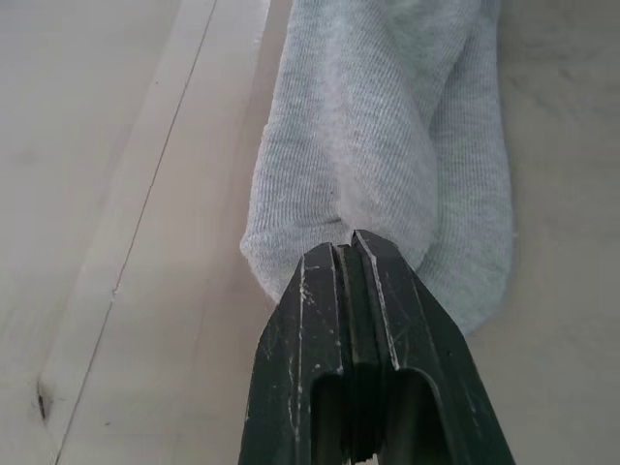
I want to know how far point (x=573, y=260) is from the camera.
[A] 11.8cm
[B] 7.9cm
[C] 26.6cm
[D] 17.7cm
A
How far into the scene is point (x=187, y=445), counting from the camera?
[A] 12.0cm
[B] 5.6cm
A
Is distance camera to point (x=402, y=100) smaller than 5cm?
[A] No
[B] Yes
A
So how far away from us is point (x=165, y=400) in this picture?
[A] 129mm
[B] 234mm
A
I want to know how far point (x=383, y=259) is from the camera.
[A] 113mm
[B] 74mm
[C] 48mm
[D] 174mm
B
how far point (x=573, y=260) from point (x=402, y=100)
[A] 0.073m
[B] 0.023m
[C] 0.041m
A
